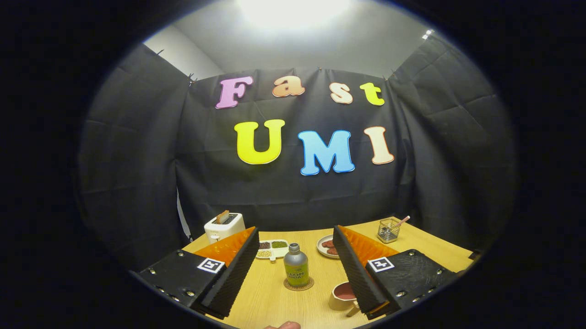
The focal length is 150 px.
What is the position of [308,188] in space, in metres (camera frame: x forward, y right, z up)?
(0.806, 0.058, -0.112)

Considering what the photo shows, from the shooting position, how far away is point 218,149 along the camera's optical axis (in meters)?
0.758

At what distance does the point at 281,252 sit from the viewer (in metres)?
0.483

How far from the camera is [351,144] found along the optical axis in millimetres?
836

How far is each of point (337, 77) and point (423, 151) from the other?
83.5 centimetres

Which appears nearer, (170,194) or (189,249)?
(189,249)

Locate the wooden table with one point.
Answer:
(274,301)

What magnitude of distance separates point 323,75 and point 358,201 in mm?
993

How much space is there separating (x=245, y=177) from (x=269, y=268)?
546mm

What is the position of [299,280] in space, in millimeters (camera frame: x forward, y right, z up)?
(259, 4, -296)

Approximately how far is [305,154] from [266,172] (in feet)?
0.780

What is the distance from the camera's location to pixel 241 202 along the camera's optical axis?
0.767m

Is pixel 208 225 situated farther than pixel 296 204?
No

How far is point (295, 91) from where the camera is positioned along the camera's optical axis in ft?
2.693

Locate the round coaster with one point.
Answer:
(310,283)

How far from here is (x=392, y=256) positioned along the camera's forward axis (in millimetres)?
64

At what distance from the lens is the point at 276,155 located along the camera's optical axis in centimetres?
79.6

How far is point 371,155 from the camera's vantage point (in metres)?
0.839
